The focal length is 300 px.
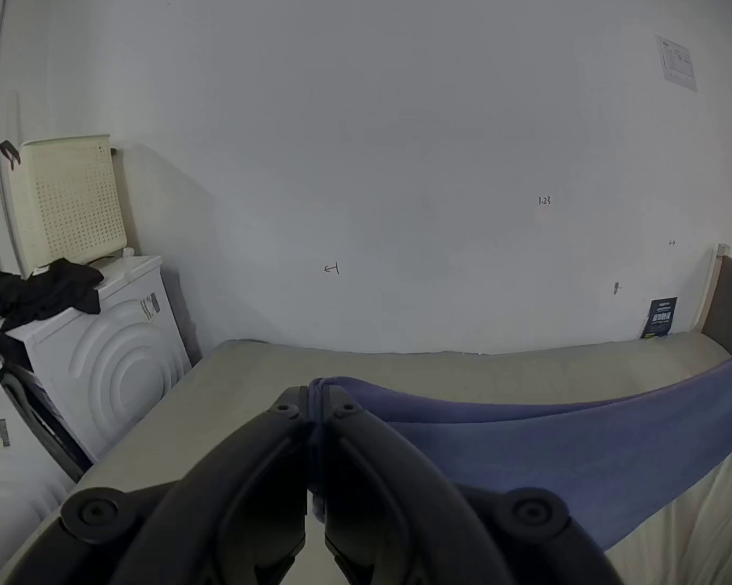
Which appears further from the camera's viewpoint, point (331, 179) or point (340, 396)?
point (331, 179)

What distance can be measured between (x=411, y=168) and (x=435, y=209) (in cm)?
13.2

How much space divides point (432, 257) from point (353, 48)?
641 millimetres

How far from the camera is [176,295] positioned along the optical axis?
108.7 centimetres

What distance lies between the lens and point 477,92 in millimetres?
666

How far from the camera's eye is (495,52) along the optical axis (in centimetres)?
60.6

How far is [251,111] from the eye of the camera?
749 mm

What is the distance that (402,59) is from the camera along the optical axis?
0.649 meters

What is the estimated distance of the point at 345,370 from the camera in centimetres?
90.1

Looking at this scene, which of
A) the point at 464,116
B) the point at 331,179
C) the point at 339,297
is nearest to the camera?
the point at 464,116

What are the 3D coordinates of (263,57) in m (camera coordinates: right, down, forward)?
(-0.276, -0.689, 0.671)

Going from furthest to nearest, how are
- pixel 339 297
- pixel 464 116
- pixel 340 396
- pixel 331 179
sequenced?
pixel 339 297 → pixel 331 179 → pixel 464 116 → pixel 340 396

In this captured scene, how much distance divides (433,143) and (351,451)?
820 mm

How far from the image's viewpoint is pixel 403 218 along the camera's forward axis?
0.843 m

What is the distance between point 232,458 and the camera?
64mm

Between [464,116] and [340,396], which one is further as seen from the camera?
[464,116]

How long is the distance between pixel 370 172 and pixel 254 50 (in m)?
0.523

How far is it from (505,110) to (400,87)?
0.297 meters

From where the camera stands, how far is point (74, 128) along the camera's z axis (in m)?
0.796

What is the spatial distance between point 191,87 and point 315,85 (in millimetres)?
441

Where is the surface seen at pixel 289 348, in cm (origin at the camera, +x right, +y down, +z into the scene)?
(-25.6, 19.6, 100.7)

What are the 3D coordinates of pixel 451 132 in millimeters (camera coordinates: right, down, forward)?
(244, -418, 725)

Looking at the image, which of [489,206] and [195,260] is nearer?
[489,206]
